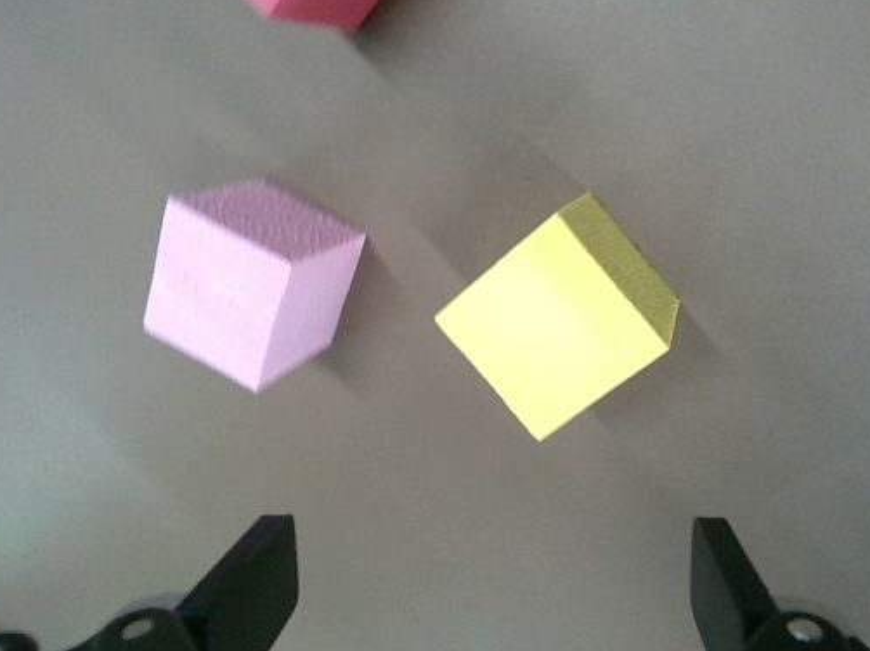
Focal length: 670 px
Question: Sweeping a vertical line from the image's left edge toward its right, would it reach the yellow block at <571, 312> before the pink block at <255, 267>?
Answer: no

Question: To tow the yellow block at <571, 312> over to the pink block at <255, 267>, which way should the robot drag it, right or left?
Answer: left

